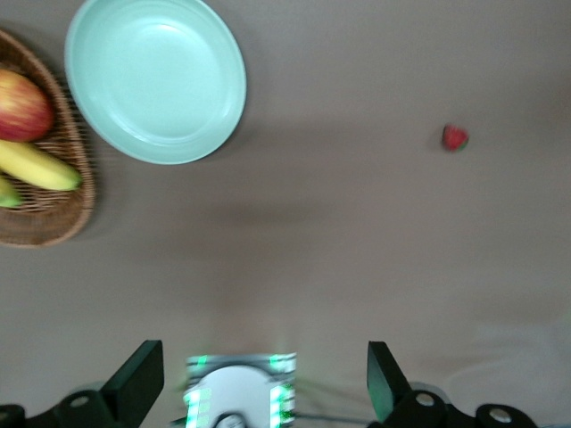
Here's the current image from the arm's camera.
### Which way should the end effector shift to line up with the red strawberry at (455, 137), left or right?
right

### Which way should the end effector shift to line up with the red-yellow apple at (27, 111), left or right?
left

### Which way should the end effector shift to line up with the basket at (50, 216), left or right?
left

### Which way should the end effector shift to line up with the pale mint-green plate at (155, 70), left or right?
left

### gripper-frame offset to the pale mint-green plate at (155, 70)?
left: 147 millimetres, up: 214 millimetres, forward: 262 millimetres

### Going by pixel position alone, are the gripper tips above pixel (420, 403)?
yes

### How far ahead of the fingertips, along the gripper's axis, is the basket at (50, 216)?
312 millimetres

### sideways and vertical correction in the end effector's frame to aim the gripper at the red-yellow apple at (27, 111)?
left: 269 millimetres, up: 158 millimetres

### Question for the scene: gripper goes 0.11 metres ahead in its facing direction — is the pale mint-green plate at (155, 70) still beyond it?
yes

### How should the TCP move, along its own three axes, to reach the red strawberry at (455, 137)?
right: 234 millimetres, up: 143 millimetres, forward: 310 millimetres

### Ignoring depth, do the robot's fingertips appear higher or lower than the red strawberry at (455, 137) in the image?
lower

